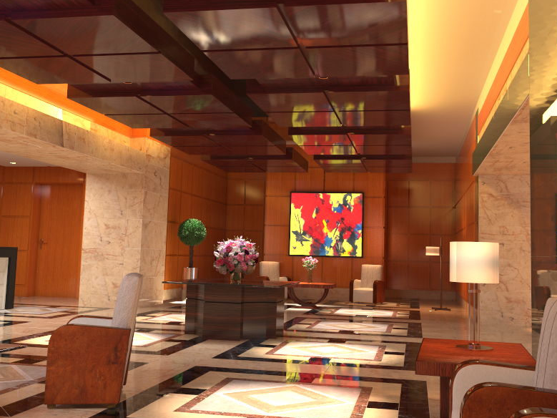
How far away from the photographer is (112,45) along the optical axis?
6.65 meters

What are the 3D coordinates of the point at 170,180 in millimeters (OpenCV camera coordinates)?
(-2604, -685, 15343)

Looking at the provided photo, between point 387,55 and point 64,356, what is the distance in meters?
4.32

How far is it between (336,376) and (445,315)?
25.2 feet

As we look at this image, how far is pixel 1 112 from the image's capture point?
8596mm

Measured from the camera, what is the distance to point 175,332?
9.15m

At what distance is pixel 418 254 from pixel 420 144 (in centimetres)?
357

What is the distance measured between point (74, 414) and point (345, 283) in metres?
12.7

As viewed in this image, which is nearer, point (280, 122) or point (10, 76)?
point (10, 76)

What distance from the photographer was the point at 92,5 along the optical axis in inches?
229

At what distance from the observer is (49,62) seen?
7.35 meters

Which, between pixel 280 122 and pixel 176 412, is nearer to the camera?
pixel 176 412

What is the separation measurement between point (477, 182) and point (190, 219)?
269 inches

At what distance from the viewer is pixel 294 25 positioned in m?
5.88

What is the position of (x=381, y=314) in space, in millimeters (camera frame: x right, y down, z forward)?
(2099, 2145, 12929)

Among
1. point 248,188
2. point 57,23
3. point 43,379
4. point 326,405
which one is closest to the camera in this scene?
point 326,405

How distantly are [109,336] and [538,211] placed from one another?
370 cm

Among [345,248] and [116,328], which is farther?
[345,248]

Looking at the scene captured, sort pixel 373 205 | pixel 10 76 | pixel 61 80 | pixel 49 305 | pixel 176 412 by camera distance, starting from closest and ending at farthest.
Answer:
1. pixel 176 412
2. pixel 61 80
3. pixel 10 76
4. pixel 49 305
5. pixel 373 205

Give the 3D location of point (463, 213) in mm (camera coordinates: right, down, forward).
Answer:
(4314, 107, 14676)

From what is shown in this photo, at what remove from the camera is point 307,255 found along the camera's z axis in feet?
55.6

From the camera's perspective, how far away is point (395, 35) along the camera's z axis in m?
6.05

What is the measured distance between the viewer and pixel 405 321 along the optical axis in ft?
38.1
